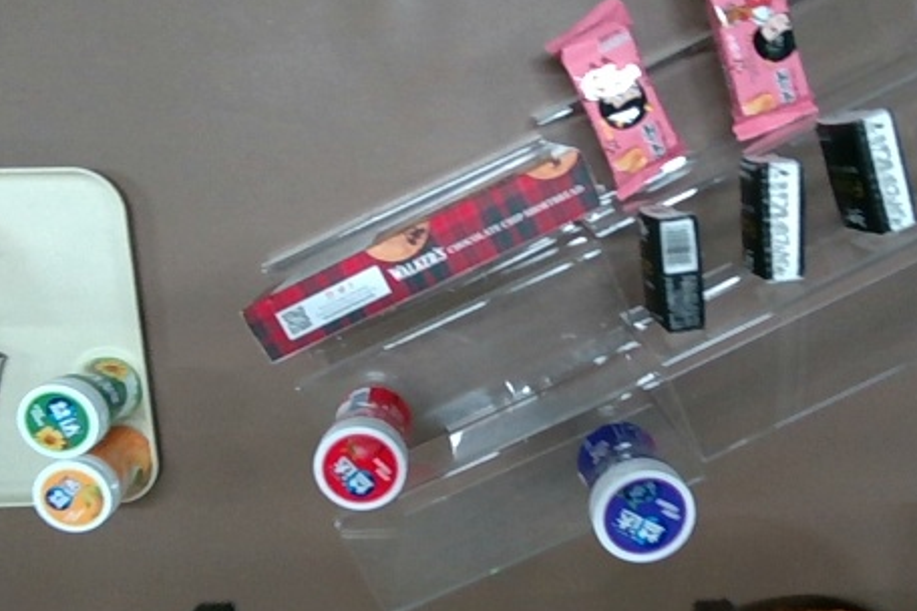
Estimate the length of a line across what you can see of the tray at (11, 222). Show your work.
Physical span ~ 26.9 cm
Edges: (14, 169), (14, 505)
Span in the image = 505 - 169 = 336 px
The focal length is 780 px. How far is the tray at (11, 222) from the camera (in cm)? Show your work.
Depth = focal length * physical span / span in the image = 780 * 26.9 / 336 = 62.4 cm
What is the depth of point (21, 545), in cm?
63.6
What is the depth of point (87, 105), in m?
0.559
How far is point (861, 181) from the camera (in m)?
0.476
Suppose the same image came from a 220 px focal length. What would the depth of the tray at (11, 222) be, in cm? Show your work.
Depth = focal length * physical span / span in the image = 220 * 26.9 / 336 = 17.6 cm
